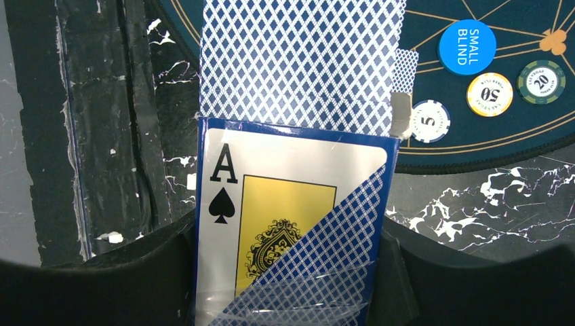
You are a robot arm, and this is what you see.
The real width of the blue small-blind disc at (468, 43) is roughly 5.1 cm.
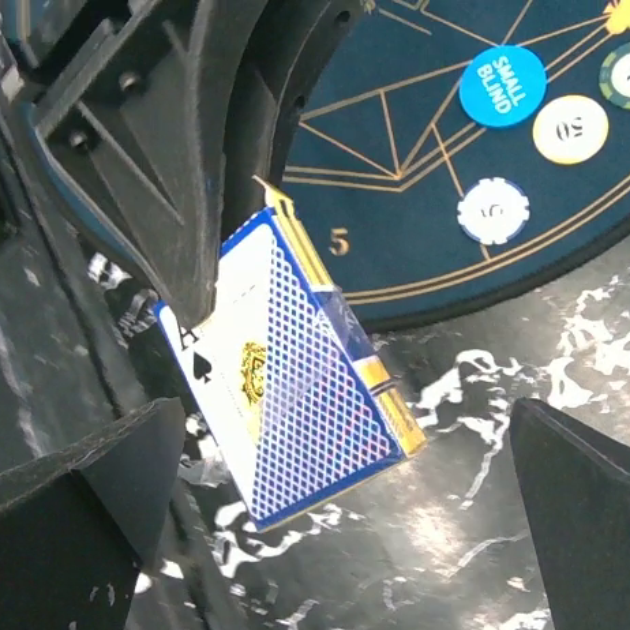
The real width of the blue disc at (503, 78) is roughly 5.0 cm.
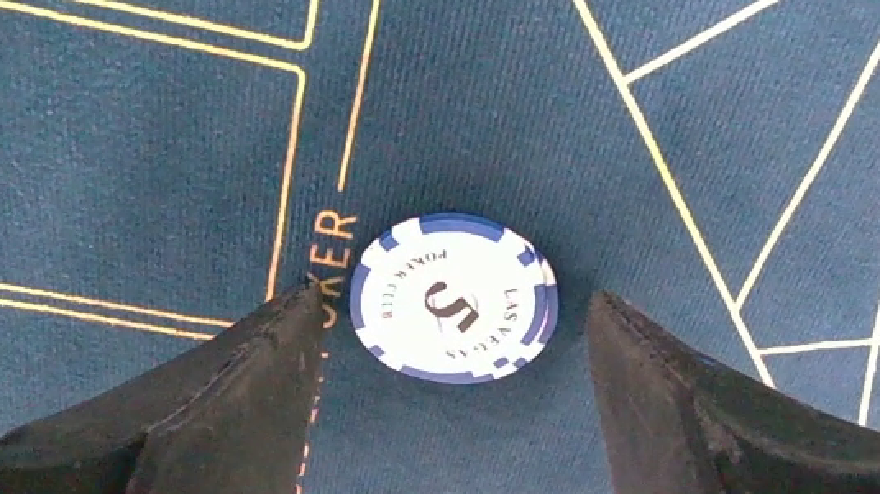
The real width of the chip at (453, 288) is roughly 4.2 cm.
